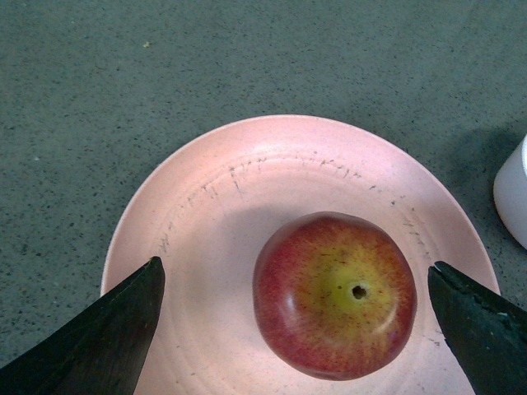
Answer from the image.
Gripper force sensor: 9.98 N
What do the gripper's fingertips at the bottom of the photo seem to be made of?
Black plastic or rubber
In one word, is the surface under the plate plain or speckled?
Speckled
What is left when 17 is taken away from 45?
Taking 17 away from 45 leaves 28.
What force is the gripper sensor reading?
9.98 N
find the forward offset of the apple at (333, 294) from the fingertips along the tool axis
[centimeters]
1.9
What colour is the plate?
Pale pink
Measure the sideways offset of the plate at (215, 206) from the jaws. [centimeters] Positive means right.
-4.1
